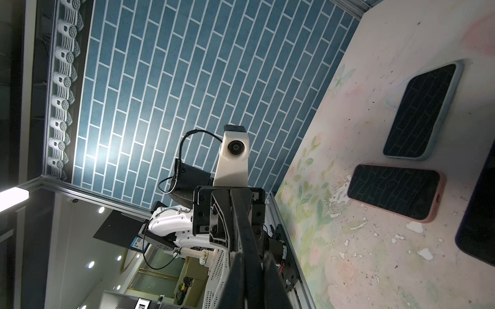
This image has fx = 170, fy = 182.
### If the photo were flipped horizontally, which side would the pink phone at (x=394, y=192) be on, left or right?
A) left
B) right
A)

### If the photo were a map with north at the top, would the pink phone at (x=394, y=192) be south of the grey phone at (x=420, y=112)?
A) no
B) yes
B)

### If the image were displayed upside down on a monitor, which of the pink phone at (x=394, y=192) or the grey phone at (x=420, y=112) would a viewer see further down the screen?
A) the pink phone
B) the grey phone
B)

